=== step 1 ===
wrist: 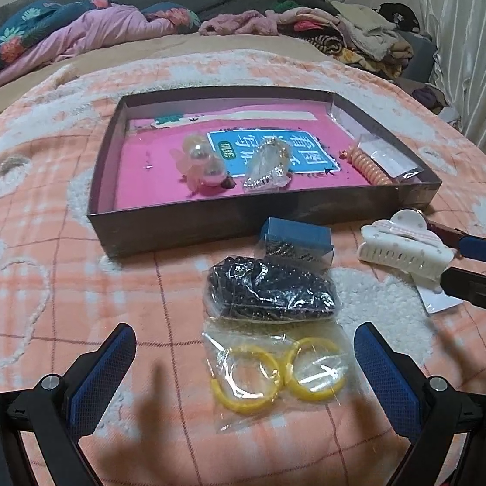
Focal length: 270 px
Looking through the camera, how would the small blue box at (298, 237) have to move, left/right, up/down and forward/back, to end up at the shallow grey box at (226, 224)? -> 4.3 cm to the left, 0.9 cm up, 1.9 cm forward
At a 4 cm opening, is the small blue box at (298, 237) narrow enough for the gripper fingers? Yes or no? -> yes
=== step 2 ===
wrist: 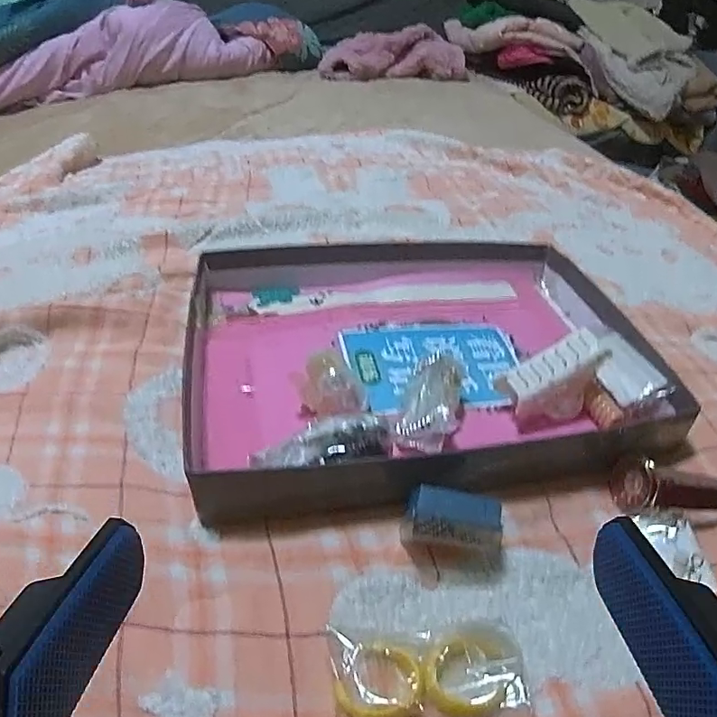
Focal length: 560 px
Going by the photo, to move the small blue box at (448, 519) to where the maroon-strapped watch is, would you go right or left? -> right
